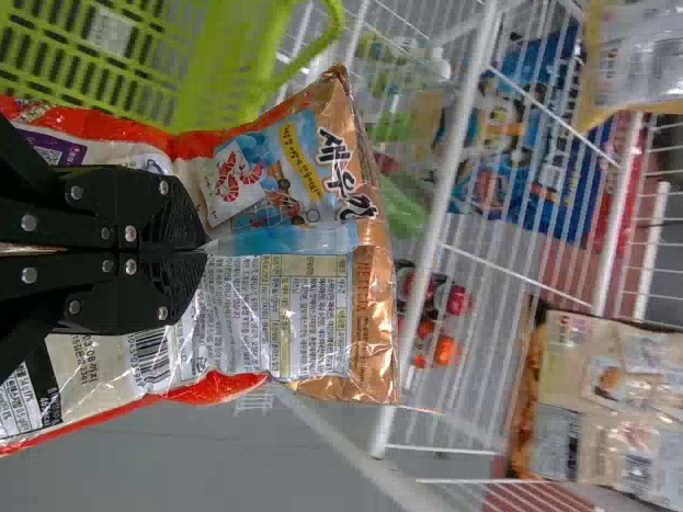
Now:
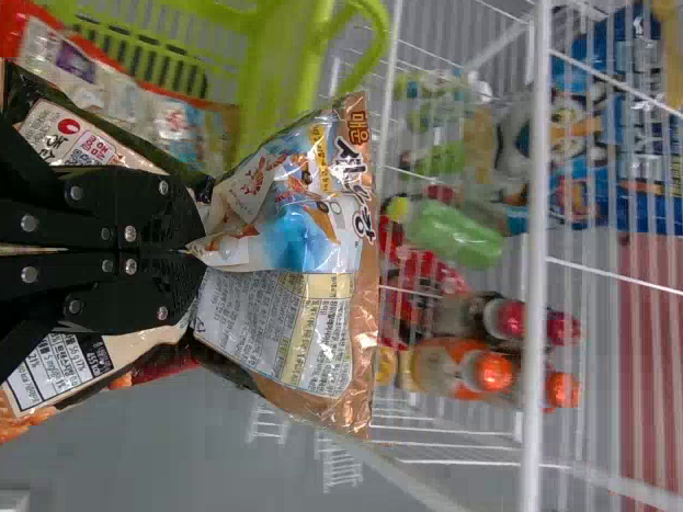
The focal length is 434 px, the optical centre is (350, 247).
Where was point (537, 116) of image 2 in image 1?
[460, 121]
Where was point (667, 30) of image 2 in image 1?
[589, 60]
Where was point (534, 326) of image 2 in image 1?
[419, 297]
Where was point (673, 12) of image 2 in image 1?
[596, 47]
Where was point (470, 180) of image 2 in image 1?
[410, 155]
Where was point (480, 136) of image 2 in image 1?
[424, 116]
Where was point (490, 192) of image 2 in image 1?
[424, 170]
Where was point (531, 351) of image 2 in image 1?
[412, 317]
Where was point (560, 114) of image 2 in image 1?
[496, 113]
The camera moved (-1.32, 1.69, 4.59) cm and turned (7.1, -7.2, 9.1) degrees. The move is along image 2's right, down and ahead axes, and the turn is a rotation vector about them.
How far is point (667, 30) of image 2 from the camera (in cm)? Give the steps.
In image 1: (589, 60)
Lens distortion: small
Without the rotation = (589, 60) rotated by (-7.1, 7.2, -9.1) degrees = (620, 69)
Shift in x = 620 − 667 = -47 px
Pixels from centre = 620 − 350 = 270 px
Depth = (focal length × move right − pixels from centre × move ahead) / shift = (434 × (-1.32) − 270 × 4.59) / (-47) = (-572.88 − 1239.3) / (-47) = -1812.18 / (-47) = 38.6 cm
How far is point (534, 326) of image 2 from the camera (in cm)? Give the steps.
In image 1: (419, 297)
Lens distortion: small
Without the rotation = (419, 297) rotated by (-7.1, 7.2, -9.1) degrees = (490, 338)
Shift in x = 490 − 534 = -44 px
Pixels from centre = 490 − 350 = 140 px
Depth = (focal length × move right − pixels from centre × move ahead) / shift = (434 × (-1.32) − 140 × 4.59) / (-44) = (-572.88 − 642.6) / (-44) = -1215.48 / (-44) = 27.6 cm
